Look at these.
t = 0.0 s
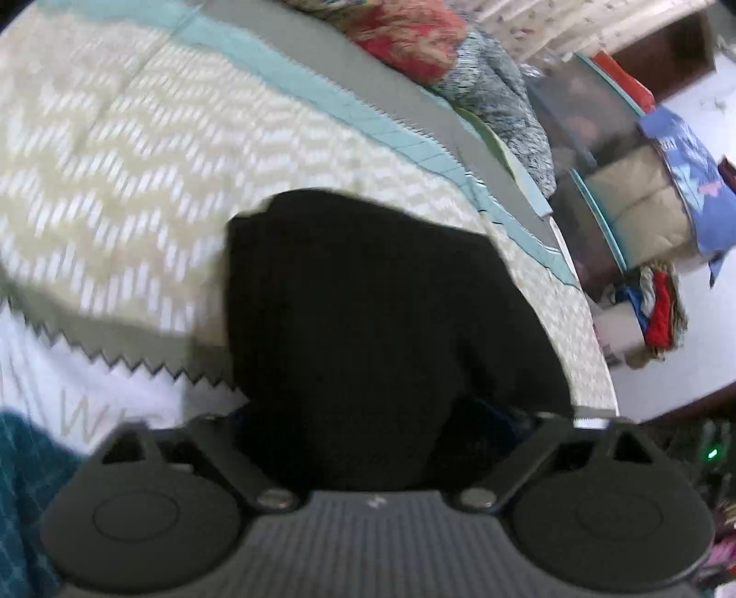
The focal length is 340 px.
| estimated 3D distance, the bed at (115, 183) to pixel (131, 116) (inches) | 2.3 |
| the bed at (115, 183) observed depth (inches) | 4.9 |
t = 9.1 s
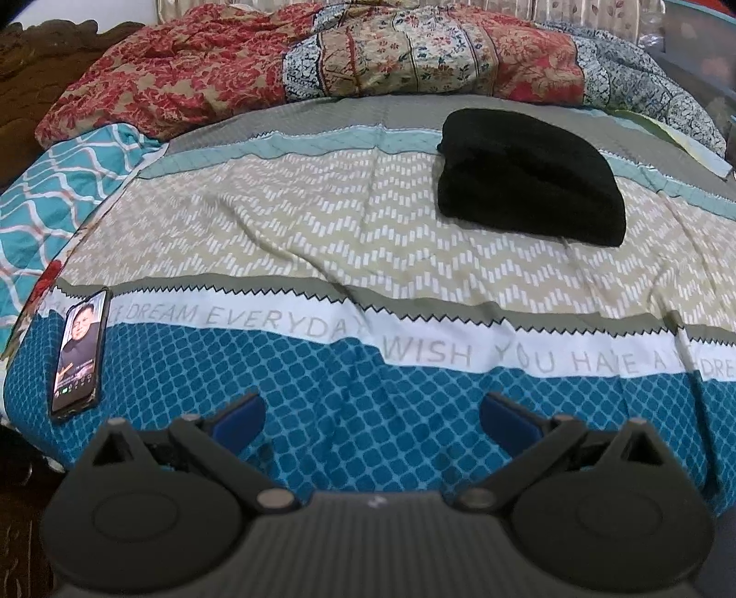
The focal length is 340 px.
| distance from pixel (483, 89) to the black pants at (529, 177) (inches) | 18.0 |
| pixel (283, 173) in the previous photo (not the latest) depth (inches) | 8.6 |
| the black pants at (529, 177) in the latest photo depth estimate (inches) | 10.9 |
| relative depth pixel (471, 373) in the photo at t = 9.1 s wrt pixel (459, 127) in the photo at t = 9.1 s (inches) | -3.7 |
